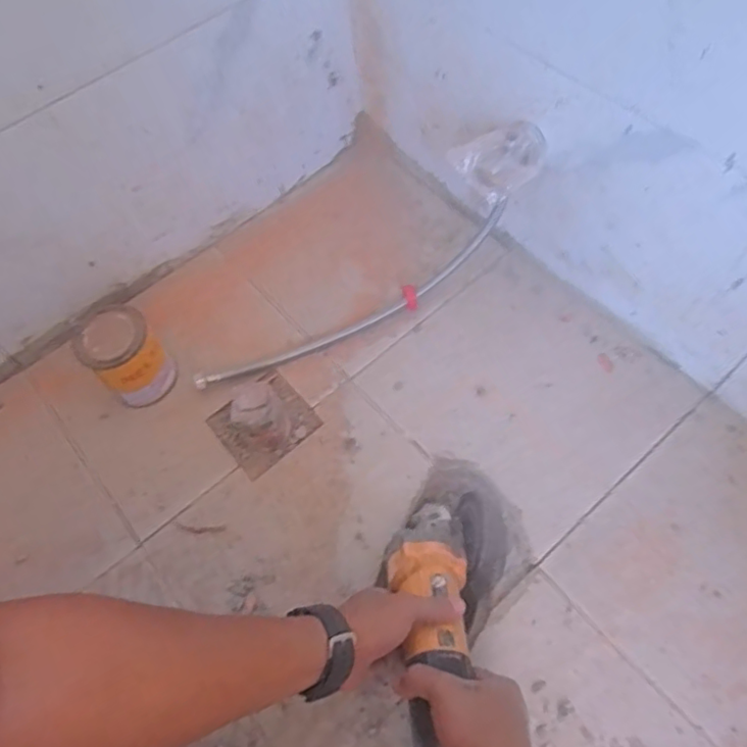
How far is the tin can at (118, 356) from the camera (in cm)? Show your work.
Edges: (87, 314), (167, 394)
Real span ≈ 13.3 cm
Apparent span = √((167 - 87)² + (394 - 314)²) = 113 px
Focal length ≈ 620 px
Depth = focal length × real span / apparent span = 620 × 13.3 / 113 = 73.0 cm
